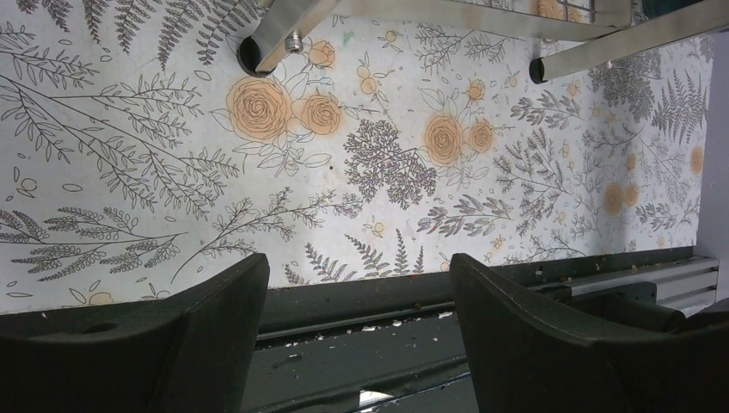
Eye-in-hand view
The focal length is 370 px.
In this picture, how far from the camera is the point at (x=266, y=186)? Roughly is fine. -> The point at (x=266, y=186) sits 23 cm from the camera.
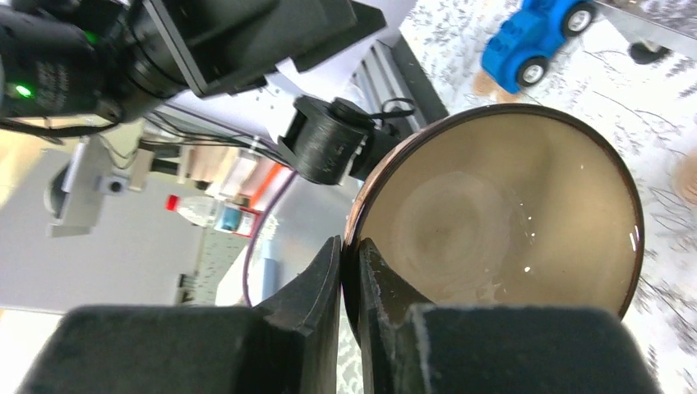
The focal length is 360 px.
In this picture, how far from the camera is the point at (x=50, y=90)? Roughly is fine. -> The point at (x=50, y=90) sits 19 cm from the camera.
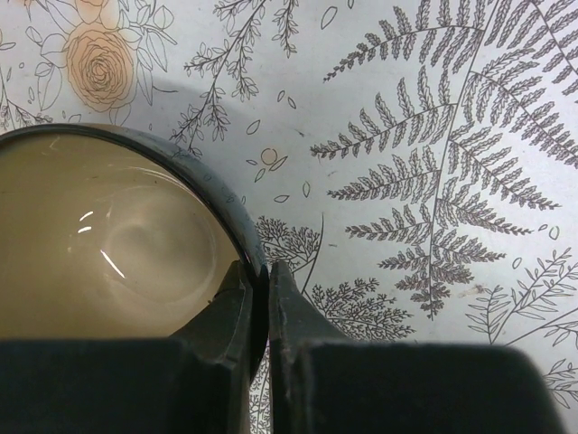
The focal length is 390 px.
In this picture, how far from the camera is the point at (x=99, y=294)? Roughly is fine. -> The point at (x=99, y=294) sits 17 cm from the camera.
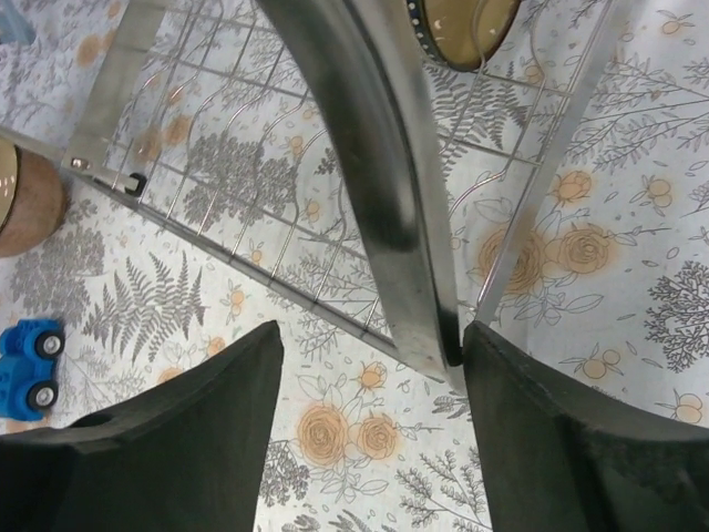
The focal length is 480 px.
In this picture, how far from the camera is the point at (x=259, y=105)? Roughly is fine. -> The point at (x=259, y=105) sits 41 cm from the camera.
